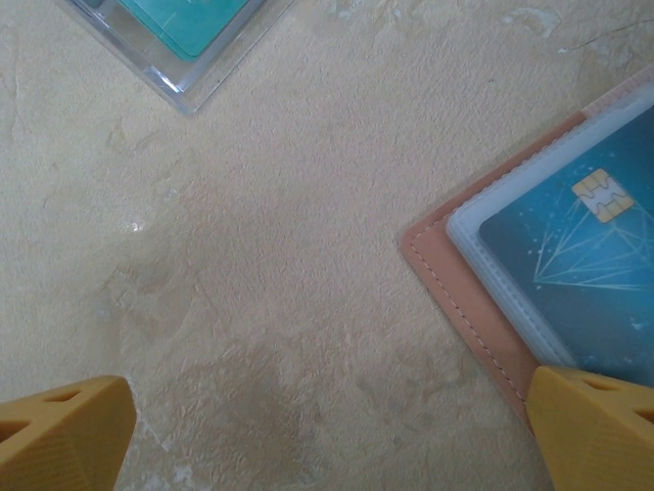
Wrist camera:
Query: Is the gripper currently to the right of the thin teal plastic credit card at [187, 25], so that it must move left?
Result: yes
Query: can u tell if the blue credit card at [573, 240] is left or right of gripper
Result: Relative to the end effector, the blue credit card at [573, 240] falls on the right.
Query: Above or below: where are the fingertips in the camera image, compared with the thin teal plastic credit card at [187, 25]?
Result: In the camera image, the fingertips are below the thin teal plastic credit card at [187, 25].
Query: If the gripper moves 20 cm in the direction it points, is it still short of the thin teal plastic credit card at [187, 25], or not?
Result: no
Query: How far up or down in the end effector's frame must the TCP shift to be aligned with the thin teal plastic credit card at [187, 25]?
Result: The up/down offset of the thin teal plastic credit card at [187, 25] from the tool axis, in gripper coordinates, is 7.9 cm up.
